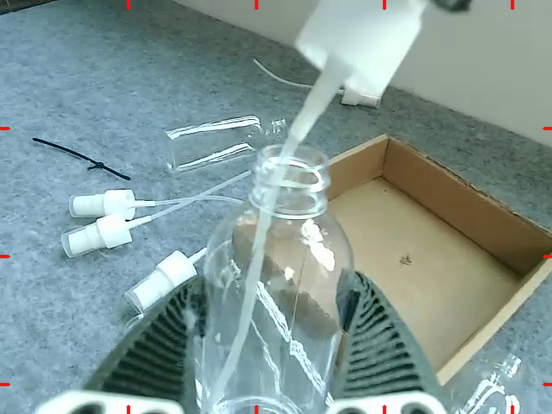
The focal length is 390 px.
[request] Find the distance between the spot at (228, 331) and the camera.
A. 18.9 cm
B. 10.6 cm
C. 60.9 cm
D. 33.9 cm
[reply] B. 10.6 cm
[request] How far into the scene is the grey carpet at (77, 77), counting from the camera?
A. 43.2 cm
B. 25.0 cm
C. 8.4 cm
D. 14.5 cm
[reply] A. 43.2 cm
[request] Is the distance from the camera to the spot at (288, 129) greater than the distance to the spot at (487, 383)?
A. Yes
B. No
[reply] A. Yes
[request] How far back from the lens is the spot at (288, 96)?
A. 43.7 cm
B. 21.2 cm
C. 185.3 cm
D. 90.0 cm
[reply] A. 43.7 cm
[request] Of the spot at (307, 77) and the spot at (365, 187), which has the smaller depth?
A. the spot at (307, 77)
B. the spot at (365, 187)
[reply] B. the spot at (365, 187)
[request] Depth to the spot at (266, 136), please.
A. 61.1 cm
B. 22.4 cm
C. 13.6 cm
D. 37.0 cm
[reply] D. 37.0 cm
